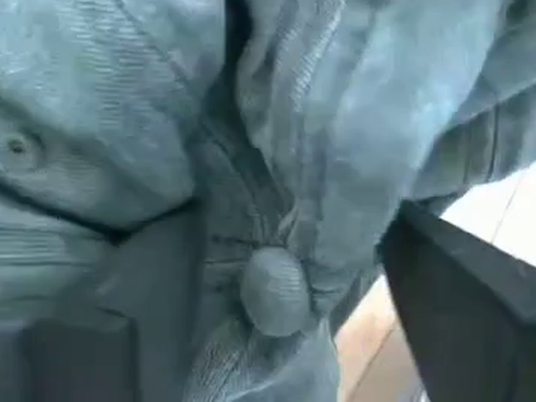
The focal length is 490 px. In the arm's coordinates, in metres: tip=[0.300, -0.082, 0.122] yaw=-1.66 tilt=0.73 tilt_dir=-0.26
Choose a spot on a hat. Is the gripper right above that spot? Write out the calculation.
Hat: at (212, 85)
Where the gripper would land: (289, 216)
Offset right in the image ≈ -0.020 m
Offset up in the image ≈ 0.016 m
Image right, in the arm's axes = (cos(yaw), sin(yaw)) = (cos(-1.66), sin(-1.66)) = (-0.089, -0.996)
Image up, in the arm's axes = (-sin(yaw), cos(yaw)) = (0.996, -0.089)
Move = offset right × image right + offset up × image up = -0.020 × (-0.089, -0.996) + 0.016 × (0.996, -0.089) = (0.018, 0.018) m
New position = tip + move = (0.300, -0.082) + (0.018, 0.018) = (0.318, -0.064) m
Length of the move = √(0.018² + 0.018²) = 0.025 m
Lined up (within 0.02 m)? 0.025 ≥ 0.02, so no
